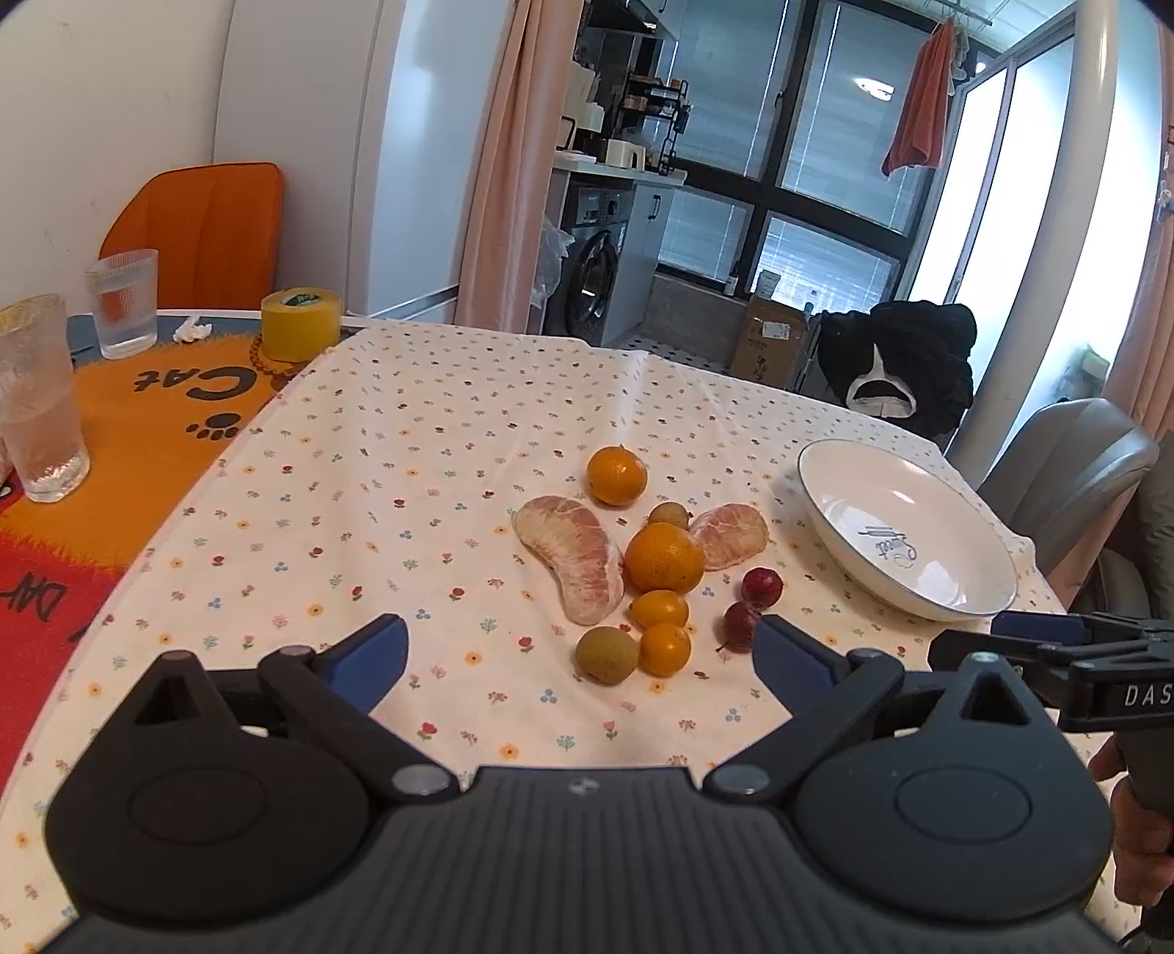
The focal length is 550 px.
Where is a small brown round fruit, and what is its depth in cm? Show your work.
Pixel: (605, 654)
Endpoints: (579, 640), (635, 668)
Span in the image = sqrt((635 - 579)^2 + (668 - 640)^2) = 63 px
True span: about 2.8 cm
Depth = focal length * true span / span in the image = 550 * 2.8 / 63 = 24.4 cm
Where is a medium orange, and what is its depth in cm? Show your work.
Pixel: (662, 558)
Endpoints: (624, 557), (704, 559)
Span in the image = sqrt((704 - 624)^2 + (559 - 557)^2) = 80 px
True span: about 4.2 cm
Depth = focal length * true span / span in the image = 550 * 4.2 / 80 = 28.9 cm
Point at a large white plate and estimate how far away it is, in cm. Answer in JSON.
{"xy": [899, 528], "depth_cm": 39.6}
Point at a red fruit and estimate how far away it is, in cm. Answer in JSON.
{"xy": [739, 621], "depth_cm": 26.8}
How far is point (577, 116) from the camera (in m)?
1.485
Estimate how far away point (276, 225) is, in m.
0.796
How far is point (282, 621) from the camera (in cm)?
22.5
